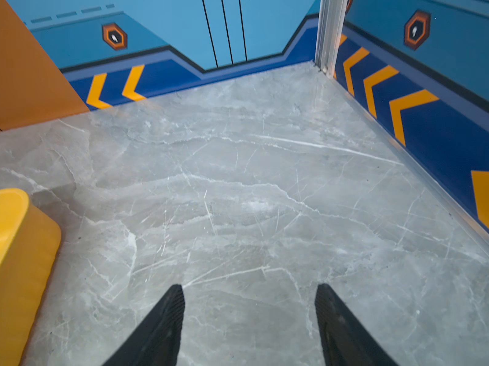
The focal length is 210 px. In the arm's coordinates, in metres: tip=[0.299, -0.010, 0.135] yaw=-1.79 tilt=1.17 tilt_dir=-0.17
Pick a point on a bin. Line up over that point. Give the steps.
Bin: at (14, 253)
Going straight down, the gripper lands at: (268, 329)
Offset right in the image: about -0.238 m
Offset up in the image: about 0.056 m
Image right, in the arm's axes = (cos(yaw), sin(yaw)) = (cos(-1.79), sin(-1.79)) = (-0.217, -0.976)
Image up, in the arm's axes = (-sin(yaw), cos(yaw)) = (0.976, -0.217)
Move = offset right * image right + offset up * image up = -0.238 * (-0.217, -0.976) + 0.056 * (0.976, -0.217) = (0.106, 0.220) m
New position = tip + move = (0.299, -0.010) + (0.106, 0.220) = (0.405, 0.210) m
Distance to move = sqrt(0.106^2 + 0.220^2) = 0.244 m
Lined up before moving (within 0.02 m)? 0.244 >= 0.02, so no
